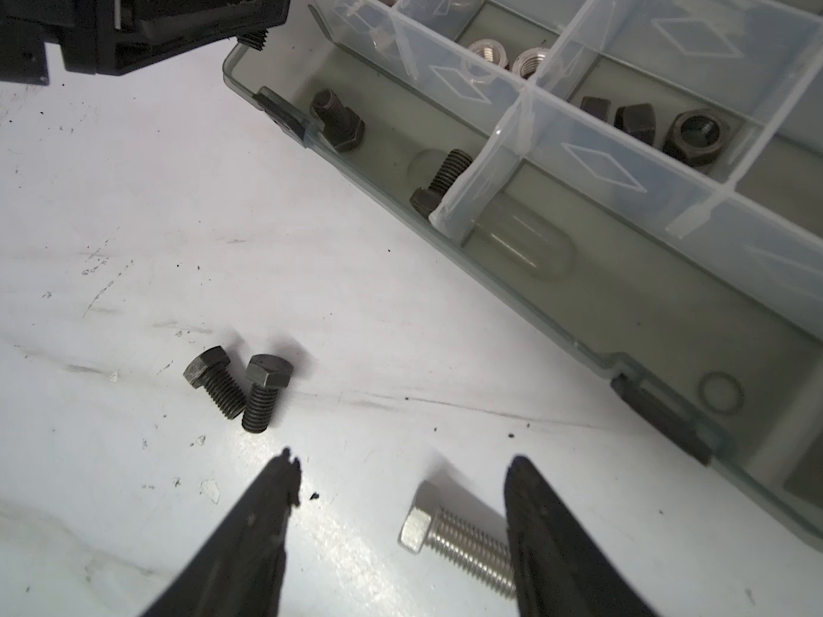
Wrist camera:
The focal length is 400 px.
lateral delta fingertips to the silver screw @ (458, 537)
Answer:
Right: 2.6cm.
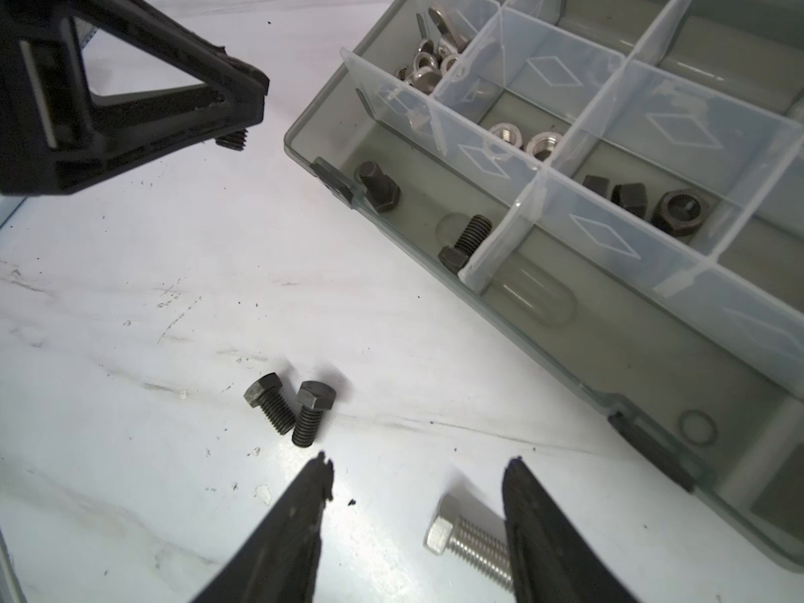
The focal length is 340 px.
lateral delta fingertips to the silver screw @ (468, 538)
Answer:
Right: 2.8cm.
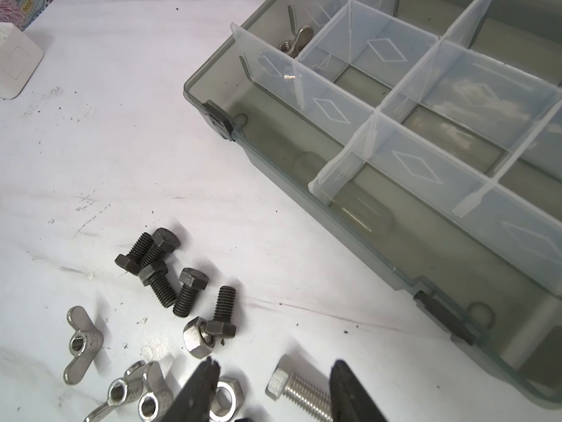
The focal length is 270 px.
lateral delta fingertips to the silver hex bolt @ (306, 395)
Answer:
Right: 2.4cm.
